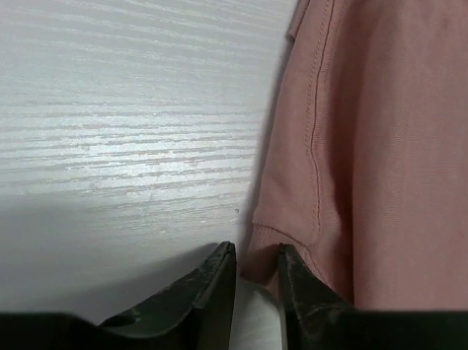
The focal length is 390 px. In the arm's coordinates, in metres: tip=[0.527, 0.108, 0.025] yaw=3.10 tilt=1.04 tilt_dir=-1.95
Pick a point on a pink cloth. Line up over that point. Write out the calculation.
Pink cloth: pixel (428, 177)
Going straight down, the gripper lands at: (250, 251)
Gap right in the image ≈ 0.099 m
Gap up in the image ≈ 0.037 m
Image right, in the arm's axes = (cos(yaw), sin(yaw)) = (cos(3.10), sin(3.10)) = (-0.999, 0.042)
Image up, in the arm's axes = (-sin(yaw), cos(yaw)) = (-0.042, -0.999)
Move = gap right × image right + gap up × image up = 0.099 × (-0.999, 0.042) + 0.037 × (-0.042, -0.999) = (-0.100, -0.033) m
New position = tip + move = (0.527, 0.108) + (-0.100, -0.033) = (0.427, 0.075) m
Distance to move = √((-0.100)² + (-0.033)²) = 0.105 m
Lined up to begin with (within 0.02 m)? 0.105 ≥ 0.02, so no
